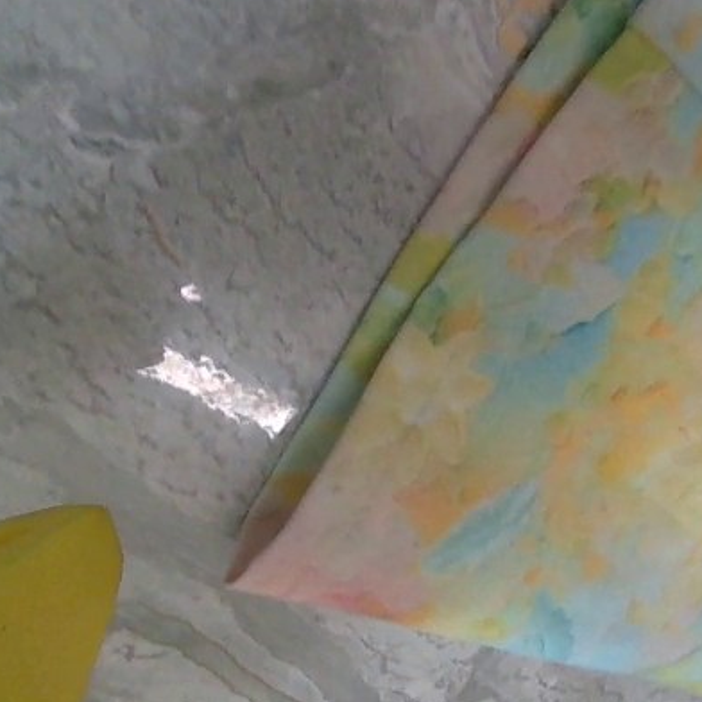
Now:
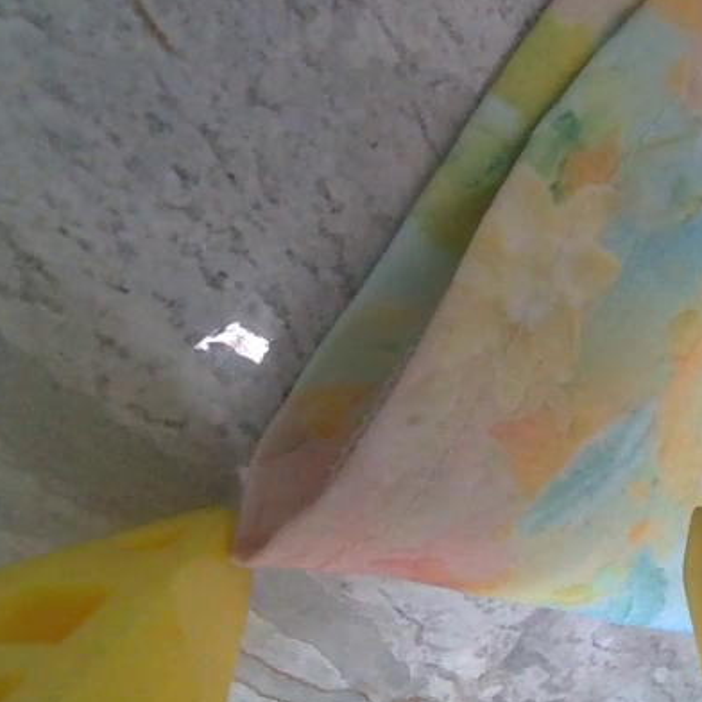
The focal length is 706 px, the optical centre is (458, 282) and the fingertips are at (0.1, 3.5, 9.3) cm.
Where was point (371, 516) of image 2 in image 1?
[312, 554]
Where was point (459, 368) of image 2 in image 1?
[367, 454]
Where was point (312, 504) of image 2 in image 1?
[270, 544]
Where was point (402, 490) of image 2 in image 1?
[331, 536]
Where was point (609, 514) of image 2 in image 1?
[503, 562]
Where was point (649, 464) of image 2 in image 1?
[535, 525]
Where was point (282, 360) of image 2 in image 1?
[260, 451]
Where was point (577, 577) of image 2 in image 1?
[487, 612]
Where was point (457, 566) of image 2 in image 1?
[387, 599]
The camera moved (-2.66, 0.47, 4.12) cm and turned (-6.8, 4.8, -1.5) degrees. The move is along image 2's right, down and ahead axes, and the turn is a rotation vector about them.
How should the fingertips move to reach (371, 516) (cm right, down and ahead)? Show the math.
In image 1: (312, 554)
Lens distortion: small
Corrected for the turn = (312, 554) rotated by (6.8, -4.8, 1.5) degrees = (250, 462)
Disparity in x = 250 - 371 = -121 px
Pixels from centre = 250 - 458 = -208 px
Depth = (focal length · move right - pixels from centre · move ahead) / disparity = (706 · (-2.66) - (-208) · 4.12) / (-121) = (-1877.96 - (-856.96)) / (-121) = -1021 / (-121) = 8.4 cm
Right of the camera = (x - centre x) · depth / focal length = (371 - 458) · 8.4 / 706 = -1.0 cm
Down from the camera = (y - centre y) · depth / focal length = (516 - 282) · 8.4 / 706 = 2.8 cm
From the fingertips = (right, down, depth) - fingertips = (-1.0, 2.8, 8.4) - (0.1, 3.5, 9.3) = (-1.1, -0.7, -0.9) cm
Between the fingers? maybe
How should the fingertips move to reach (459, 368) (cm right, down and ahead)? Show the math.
In image 1: (367, 454)
Lens distortion: small
Corrected for the turn = (367, 454) rotated by (6.8, -4.8, 1.5) degrees = (305, 366)
Disparity in x = 305 - 459 = -154 px
Pixels from centre = 305 - 458 = -153 px
Depth = (focal length · move right - pixels from centre · move ahead) / disparity = (706 · (-2.66) - (-153) · 4.12) / (-154) = (-1877.96 - (-630.36)) / (-154) = -1247.6 / (-154) = 8.1 cm
Right of the camera = (x - centre x) · depth / focal length = (459 - 458) · 8.1 / 706 = 0.0 cm
Down from the camera = (y - centre y) · depth / focal length = (368 - 282) · 8.1 / 706 = 1.0 cm
From the fingertips = (right, down, depth) - fingertips = (0.0, 1.0, 8.1) - (0.1, 3.5, 9.3) = (-0.1, -2.5, -1.2) cm
Between the fingers? no
